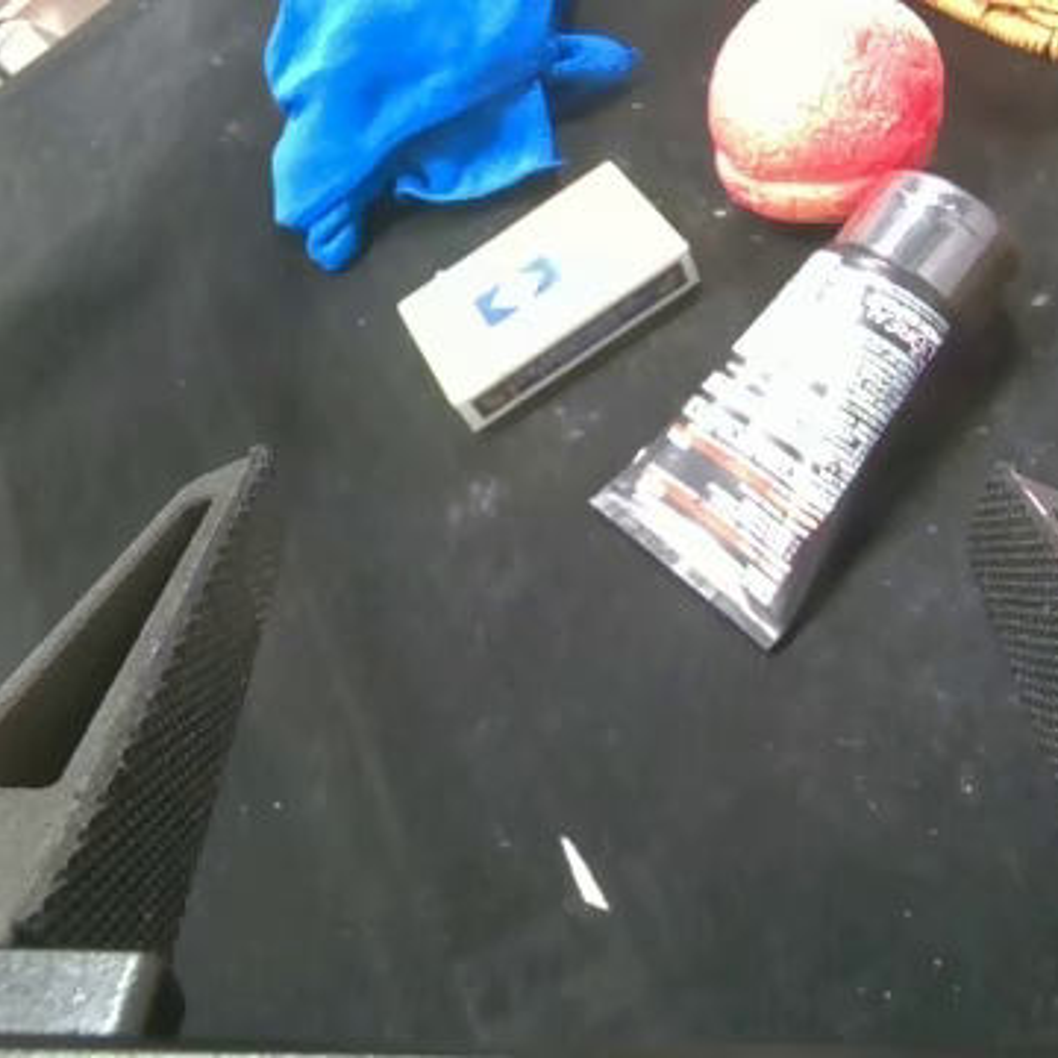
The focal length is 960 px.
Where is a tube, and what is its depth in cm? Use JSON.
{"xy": [812, 398], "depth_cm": 26.0}
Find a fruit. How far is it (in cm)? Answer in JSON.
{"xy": [827, 104], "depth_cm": 27.7}
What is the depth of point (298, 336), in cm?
40.9
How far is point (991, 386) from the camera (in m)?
0.27
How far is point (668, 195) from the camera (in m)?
0.36
